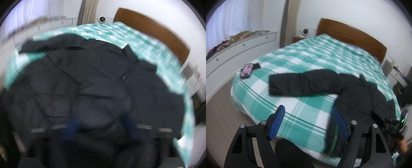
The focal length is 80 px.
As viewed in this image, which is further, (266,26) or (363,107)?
(266,26)

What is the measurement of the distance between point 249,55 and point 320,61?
56.81 inches

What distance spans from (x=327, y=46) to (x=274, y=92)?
1145 millimetres

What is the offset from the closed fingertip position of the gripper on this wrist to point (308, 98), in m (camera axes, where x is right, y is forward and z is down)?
(0.004, 0.221, 0.026)

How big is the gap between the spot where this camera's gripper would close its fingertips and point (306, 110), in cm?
18.8

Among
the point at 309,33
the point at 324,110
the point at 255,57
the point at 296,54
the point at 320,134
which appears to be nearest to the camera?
the point at 320,134

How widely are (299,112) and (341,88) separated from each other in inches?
9.74

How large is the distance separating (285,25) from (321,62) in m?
1.737

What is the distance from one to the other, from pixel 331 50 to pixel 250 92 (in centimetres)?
106.0

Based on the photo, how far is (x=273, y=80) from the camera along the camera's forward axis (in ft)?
1.112

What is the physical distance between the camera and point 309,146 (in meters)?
0.215

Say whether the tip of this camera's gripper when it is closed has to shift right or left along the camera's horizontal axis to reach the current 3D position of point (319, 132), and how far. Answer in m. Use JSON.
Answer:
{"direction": "right", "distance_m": 0.042}

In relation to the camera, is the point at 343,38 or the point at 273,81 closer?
the point at 273,81

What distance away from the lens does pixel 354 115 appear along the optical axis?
0.285m

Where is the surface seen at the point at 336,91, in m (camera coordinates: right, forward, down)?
(0.141, 0.383, 0.033)

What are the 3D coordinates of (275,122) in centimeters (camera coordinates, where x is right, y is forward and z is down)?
(-3.7, 7.8, 4.2)

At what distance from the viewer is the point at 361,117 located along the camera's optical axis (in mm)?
275

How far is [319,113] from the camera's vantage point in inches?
12.12

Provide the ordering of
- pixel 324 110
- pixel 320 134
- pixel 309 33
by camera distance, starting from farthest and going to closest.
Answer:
pixel 309 33
pixel 324 110
pixel 320 134

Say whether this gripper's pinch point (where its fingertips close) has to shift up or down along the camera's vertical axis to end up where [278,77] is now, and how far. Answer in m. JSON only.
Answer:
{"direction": "up", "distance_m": 0.071}

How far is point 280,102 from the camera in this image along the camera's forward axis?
309mm

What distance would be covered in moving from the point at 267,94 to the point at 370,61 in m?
1.692

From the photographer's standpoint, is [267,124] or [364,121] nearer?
[267,124]

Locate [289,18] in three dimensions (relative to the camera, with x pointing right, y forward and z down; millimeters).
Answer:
(-466, 1454, -1691)

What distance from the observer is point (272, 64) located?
506mm

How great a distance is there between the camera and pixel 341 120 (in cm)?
7.8

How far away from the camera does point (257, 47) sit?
4.256ft
